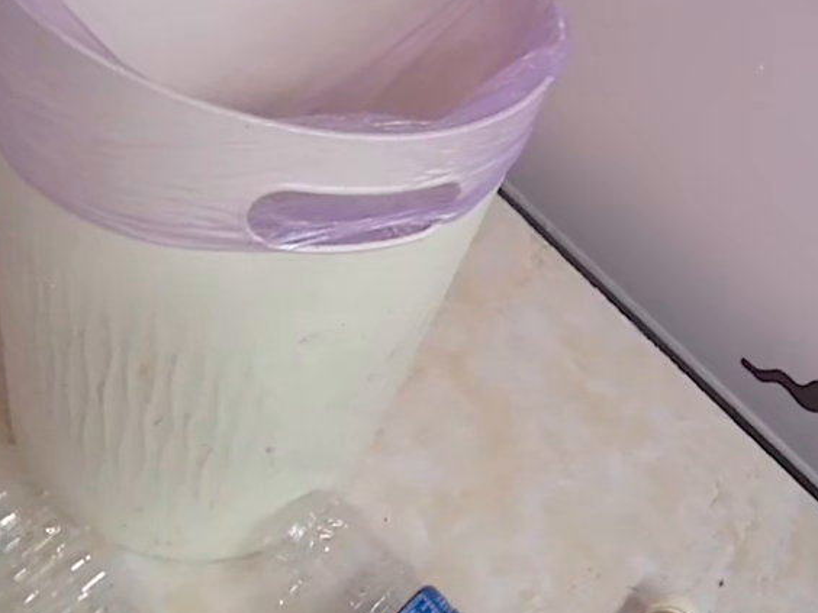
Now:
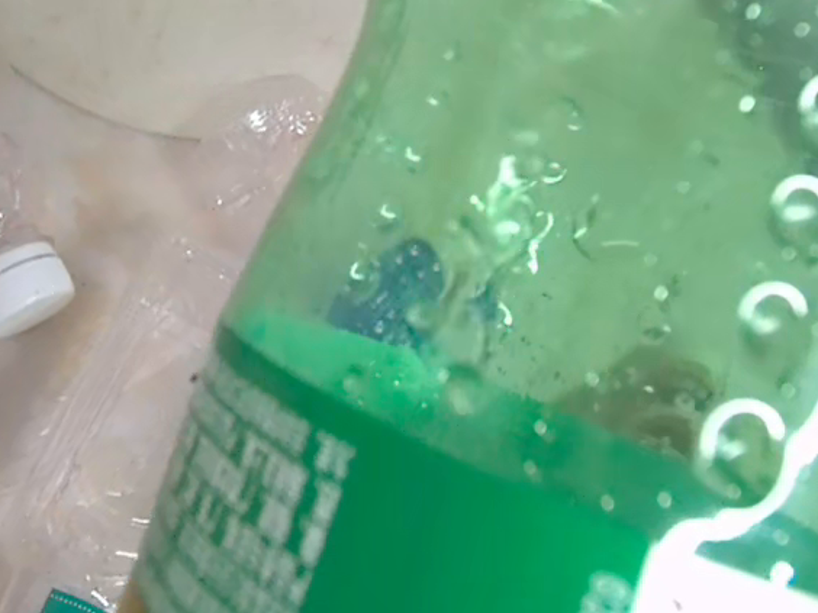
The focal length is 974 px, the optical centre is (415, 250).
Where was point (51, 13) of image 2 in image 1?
[137, 505]
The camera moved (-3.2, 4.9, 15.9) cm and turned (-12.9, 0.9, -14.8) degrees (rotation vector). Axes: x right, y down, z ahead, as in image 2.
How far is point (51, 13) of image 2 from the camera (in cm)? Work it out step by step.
In image 1: (137, 505)
Lens distortion: small, but non-square pixels can throw off triangulation
Depth by eye ≈ 35.3 cm
